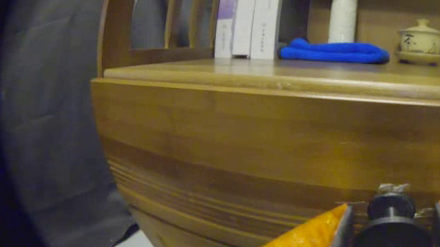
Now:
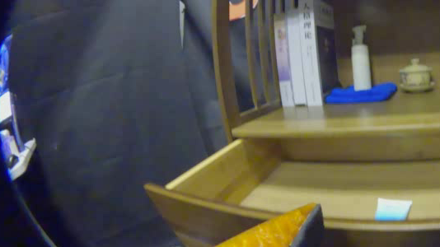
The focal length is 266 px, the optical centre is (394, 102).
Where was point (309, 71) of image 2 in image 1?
[264, 5]
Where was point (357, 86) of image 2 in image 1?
[332, 40]
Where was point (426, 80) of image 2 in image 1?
[436, 47]
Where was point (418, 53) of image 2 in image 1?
[427, 15]
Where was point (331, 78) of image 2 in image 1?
[296, 28]
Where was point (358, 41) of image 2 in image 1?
out of view
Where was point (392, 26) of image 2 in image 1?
out of view
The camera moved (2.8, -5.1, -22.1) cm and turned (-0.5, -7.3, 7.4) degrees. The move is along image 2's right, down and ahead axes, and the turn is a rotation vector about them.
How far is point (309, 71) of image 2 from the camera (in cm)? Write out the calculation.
Same point in image 1: (264, 5)
Lens distortion: too large to triangulate
Depth by eye ≈ 53.5 cm
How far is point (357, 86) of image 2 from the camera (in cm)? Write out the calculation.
Same point in image 1: (332, 40)
Lens distortion: too large to triangulate
Depth by eye ≈ 64.3 cm
